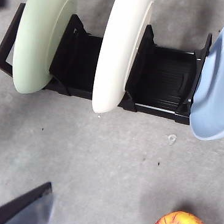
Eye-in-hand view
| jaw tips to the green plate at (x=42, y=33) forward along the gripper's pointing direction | 25.9 centimeters |
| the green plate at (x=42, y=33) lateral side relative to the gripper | left |
